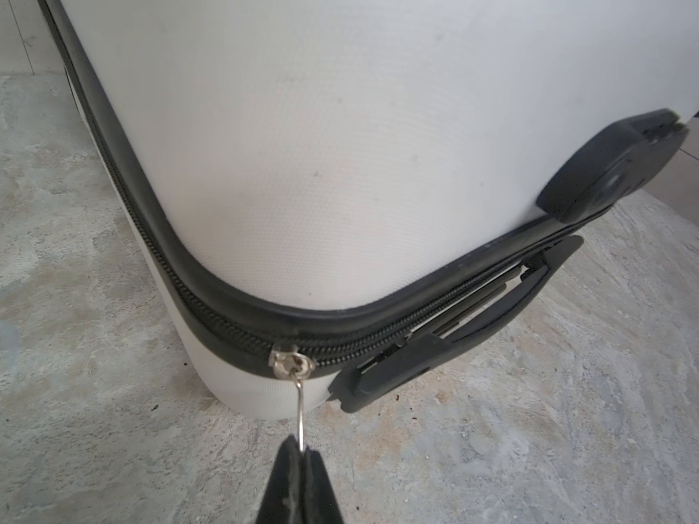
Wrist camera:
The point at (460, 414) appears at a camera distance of 23.9 cm.
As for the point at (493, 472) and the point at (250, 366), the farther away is the point at (493, 472).
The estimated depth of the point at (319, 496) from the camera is 6.9 cm.
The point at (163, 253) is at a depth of 8.9 cm.
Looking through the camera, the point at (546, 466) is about 23.8 cm away.
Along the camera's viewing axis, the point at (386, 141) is 6.3 cm out.
